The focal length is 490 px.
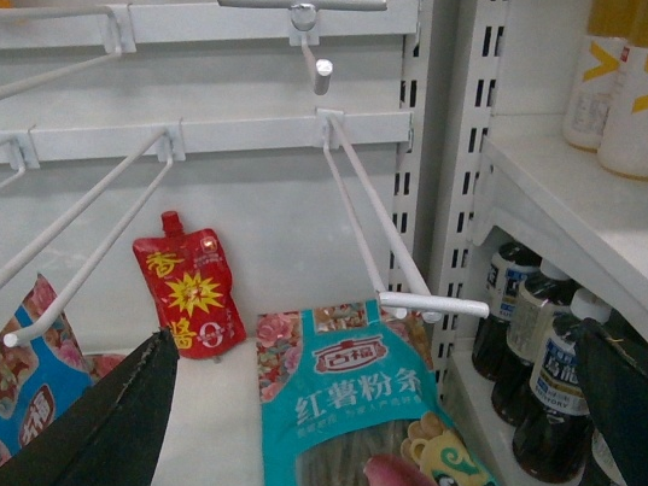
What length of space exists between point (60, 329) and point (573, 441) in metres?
0.463

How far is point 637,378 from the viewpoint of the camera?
81mm

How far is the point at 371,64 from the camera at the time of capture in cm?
45.7

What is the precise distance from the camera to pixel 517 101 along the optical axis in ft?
1.610

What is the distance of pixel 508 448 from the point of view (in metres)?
0.517

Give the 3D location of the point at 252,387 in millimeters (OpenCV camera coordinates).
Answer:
(-78, 159, 529)

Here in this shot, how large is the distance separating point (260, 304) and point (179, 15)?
32.3 cm

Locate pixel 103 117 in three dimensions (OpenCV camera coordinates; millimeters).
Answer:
(-201, -115, 441)

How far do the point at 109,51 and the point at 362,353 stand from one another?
36.8cm

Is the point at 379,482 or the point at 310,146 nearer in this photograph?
the point at 379,482

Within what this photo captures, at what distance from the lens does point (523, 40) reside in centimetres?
46.0

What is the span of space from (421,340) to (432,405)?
97 millimetres

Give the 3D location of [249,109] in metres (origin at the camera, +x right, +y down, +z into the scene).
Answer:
(-0.070, -0.126, 0.455)

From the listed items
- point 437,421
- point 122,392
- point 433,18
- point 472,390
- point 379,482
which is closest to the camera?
point 122,392

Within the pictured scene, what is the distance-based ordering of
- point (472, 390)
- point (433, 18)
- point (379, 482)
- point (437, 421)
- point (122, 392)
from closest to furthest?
point (122, 392)
point (379, 482)
point (437, 421)
point (433, 18)
point (472, 390)

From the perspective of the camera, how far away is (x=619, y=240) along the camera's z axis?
1.027 ft

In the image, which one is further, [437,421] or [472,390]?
[472,390]

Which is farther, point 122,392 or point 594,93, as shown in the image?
point 594,93

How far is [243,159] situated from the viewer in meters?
0.486

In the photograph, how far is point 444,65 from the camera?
0.498m

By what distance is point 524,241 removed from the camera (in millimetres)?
430

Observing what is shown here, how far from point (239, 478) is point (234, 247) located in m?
0.232

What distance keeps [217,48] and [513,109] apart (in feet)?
0.979
